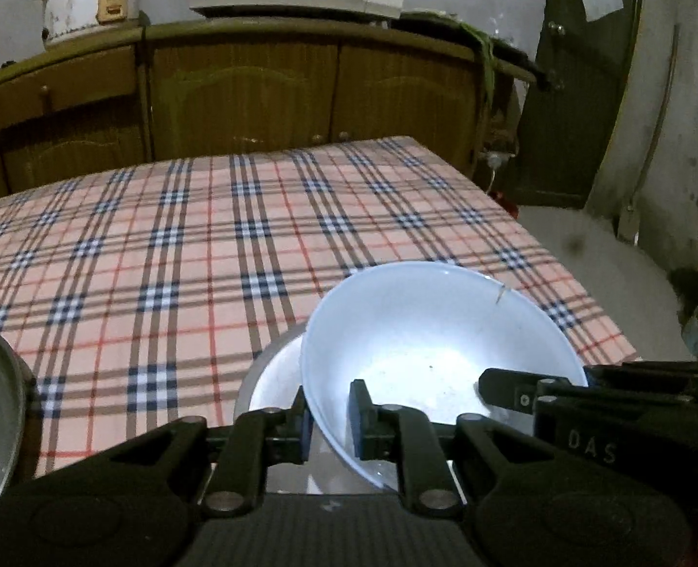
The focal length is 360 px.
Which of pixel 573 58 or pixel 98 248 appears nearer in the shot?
pixel 98 248

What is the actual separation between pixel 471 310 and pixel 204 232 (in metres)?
0.31

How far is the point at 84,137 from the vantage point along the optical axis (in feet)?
1.86

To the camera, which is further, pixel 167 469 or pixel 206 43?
pixel 206 43

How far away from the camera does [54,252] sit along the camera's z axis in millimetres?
329

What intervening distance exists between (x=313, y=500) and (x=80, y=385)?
0.856ft

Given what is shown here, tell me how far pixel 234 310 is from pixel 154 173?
344 millimetres

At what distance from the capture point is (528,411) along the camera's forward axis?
0.15 m

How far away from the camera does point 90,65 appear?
0.47 m

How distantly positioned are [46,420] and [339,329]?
0.24 meters

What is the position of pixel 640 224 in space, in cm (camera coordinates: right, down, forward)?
(189.9, -42.5, 177.1)

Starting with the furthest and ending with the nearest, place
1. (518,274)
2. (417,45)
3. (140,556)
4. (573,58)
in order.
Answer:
(573,58) → (417,45) → (518,274) → (140,556)

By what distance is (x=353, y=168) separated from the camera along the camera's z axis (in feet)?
1.91

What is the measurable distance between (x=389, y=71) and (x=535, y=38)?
3.374ft

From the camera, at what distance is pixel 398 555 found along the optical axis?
0.143 ft

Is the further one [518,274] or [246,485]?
[518,274]

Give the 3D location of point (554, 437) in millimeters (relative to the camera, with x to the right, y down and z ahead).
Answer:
(73, 52, 103)

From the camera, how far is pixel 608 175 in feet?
5.90

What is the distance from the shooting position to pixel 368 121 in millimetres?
747

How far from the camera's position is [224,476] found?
6.5 centimetres

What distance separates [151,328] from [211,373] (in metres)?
0.07

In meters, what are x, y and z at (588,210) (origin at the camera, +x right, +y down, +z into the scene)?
(1.576, -0.506, 1.983)

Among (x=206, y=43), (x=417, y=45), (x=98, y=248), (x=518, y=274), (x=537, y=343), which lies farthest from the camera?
(x=417, y=45)
